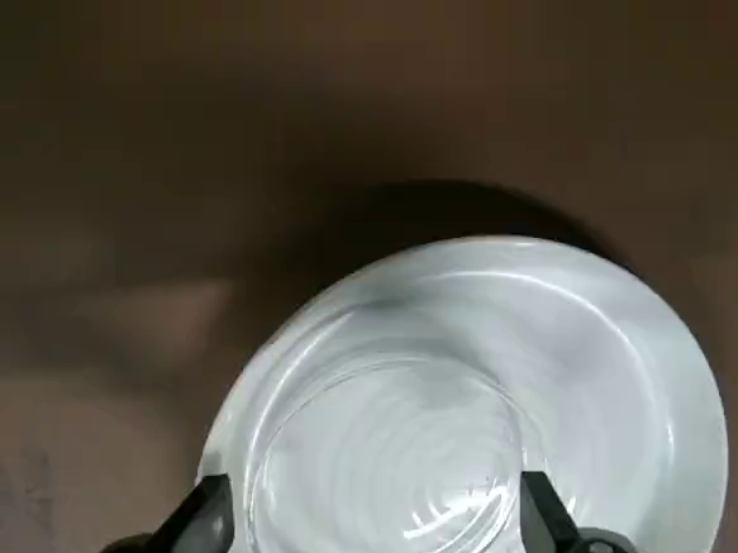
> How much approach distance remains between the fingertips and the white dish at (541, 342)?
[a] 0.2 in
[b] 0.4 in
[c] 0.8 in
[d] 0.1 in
c
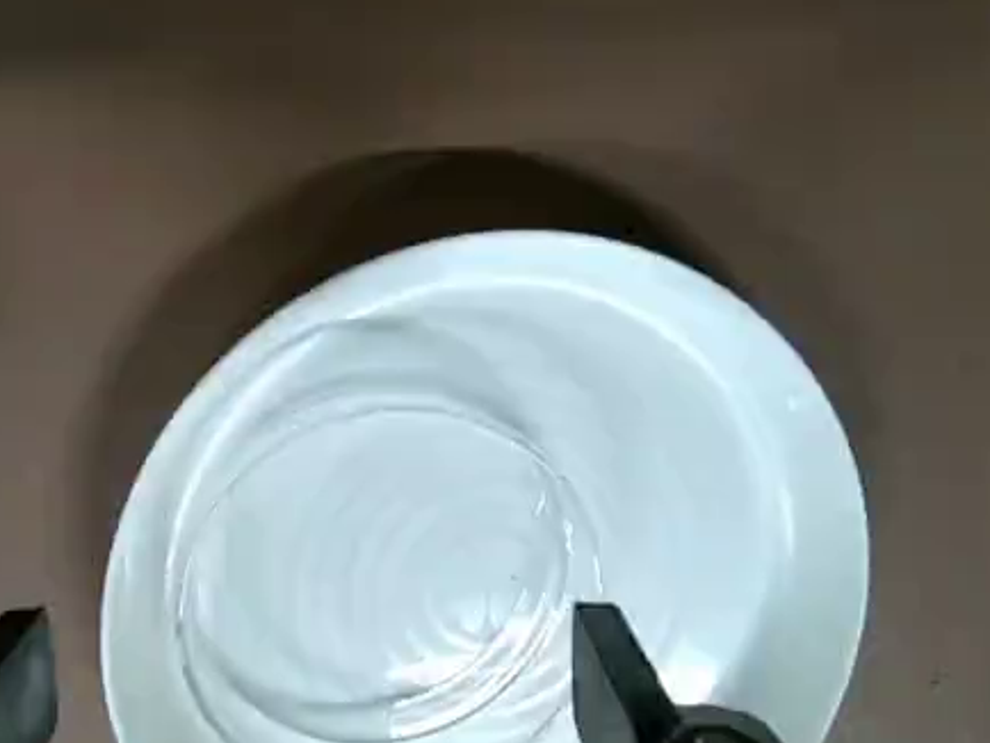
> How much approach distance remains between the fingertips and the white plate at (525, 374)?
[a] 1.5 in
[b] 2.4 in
b
